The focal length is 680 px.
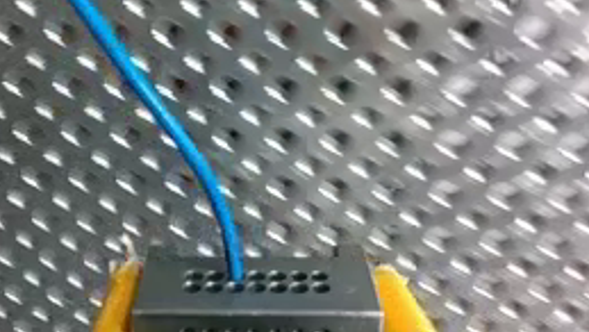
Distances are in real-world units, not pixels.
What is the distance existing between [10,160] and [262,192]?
103 mm

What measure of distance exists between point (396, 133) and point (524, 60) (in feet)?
0.155

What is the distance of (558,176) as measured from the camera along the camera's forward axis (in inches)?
9.72

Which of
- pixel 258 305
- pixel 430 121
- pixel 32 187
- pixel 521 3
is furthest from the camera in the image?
pixel 32 187

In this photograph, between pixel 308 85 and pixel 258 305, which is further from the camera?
pixel 308 85

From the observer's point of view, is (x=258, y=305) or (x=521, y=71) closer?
(x=258, y=305)

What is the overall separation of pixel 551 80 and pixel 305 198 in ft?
0.308

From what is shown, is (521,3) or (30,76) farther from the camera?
(30,76)

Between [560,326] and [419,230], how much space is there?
0.227 ft

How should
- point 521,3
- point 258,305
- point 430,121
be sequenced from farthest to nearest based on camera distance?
point 430,121
point 521,3
point 258,305

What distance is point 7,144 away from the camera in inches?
10.45

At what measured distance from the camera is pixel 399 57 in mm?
234

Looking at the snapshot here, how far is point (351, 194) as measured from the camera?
0.259 meters

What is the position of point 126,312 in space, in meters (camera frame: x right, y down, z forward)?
(-0.029, 0.026, 0.117)

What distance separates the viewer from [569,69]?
0.755ft

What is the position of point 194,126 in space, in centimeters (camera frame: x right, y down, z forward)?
(-3.7, -1.5, 25.3)

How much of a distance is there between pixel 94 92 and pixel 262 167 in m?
0.069

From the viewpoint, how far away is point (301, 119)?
24.8 centimetres

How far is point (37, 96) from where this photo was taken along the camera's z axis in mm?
255

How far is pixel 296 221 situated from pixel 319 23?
78 mm

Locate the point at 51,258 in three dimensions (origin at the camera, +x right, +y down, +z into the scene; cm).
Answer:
(-10.6, 4.0, 29.2)

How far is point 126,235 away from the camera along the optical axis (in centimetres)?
27.9

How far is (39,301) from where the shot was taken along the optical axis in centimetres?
30.0
